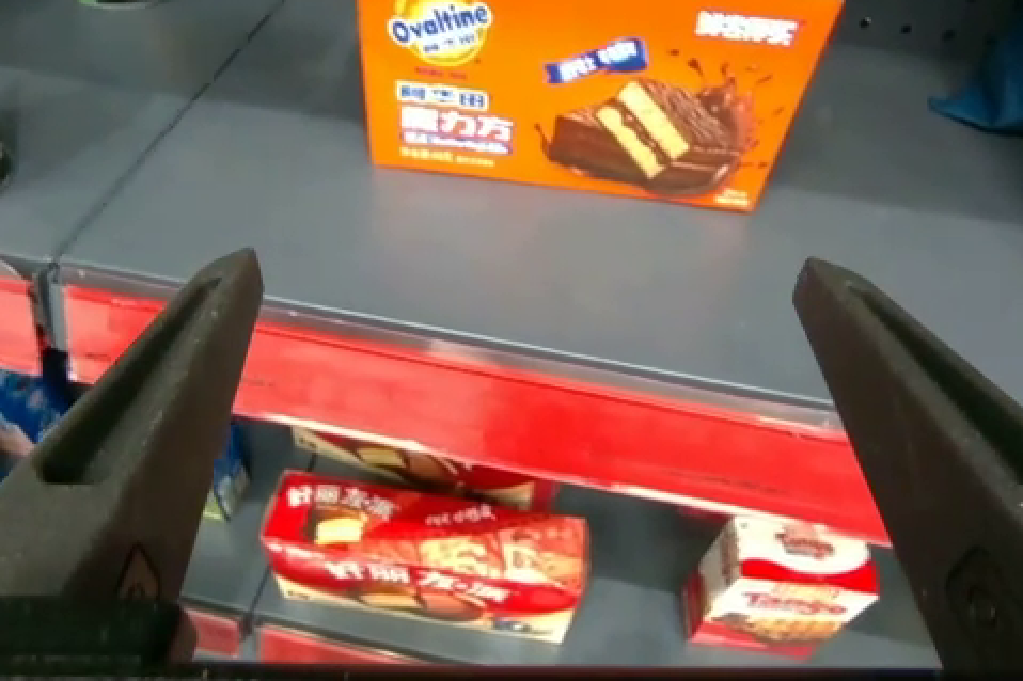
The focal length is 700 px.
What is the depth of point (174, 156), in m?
0.319
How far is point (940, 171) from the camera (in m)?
0.348
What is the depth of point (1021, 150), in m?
0.367
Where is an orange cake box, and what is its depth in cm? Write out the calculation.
Location: (594, 52)
Opposite edges: (359, 25), (808, 82)
Apparent size = sqrt((808 - 359)**2 + (82 - 25)**2) = 453 px
Physical size ~ 17.4 cm
Distance from the camera = focal length * physical size / apparent size = 700 * 17.4 / 453 = 26.9 cm
